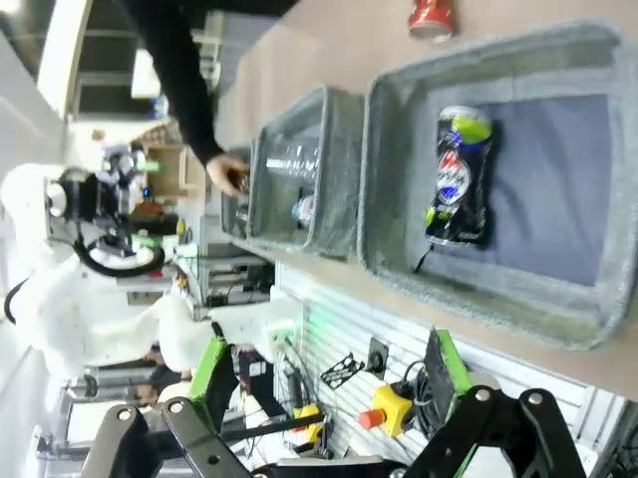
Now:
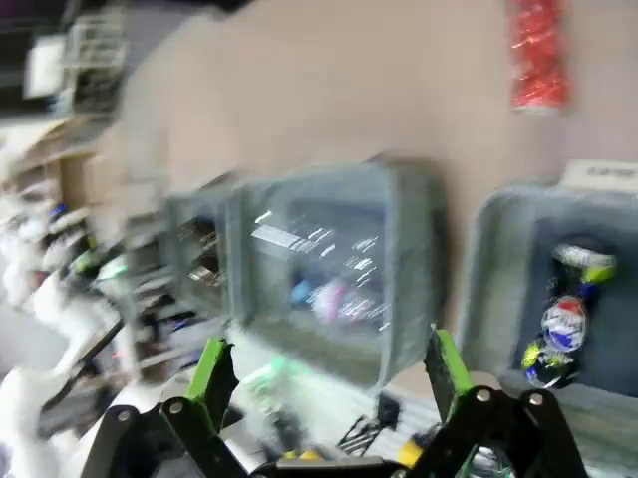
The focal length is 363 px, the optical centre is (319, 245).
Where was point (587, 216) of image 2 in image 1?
[474, 98]
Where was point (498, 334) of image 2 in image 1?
[420, 216]
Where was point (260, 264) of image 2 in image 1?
[277, 191]
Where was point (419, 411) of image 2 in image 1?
[402, 355]
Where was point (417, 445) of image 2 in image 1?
[395, 390]
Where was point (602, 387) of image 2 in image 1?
[514, 264]
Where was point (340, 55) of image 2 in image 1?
[338, 33]
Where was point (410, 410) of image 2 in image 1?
[395, 355]
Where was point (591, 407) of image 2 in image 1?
[505, 288]
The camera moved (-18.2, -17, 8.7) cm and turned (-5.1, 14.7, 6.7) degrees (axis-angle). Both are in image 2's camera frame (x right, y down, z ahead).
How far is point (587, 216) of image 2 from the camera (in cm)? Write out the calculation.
Match in image 1: (474, 98)
Lens distortion: too large to triangulate
Depth by eye ≈ 25.6 cm
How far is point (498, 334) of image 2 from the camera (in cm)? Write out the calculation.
Match in image 1: (420, 216)
Lens distortion: too large to triangulate
Depth by eye ≈ 33.5 cm
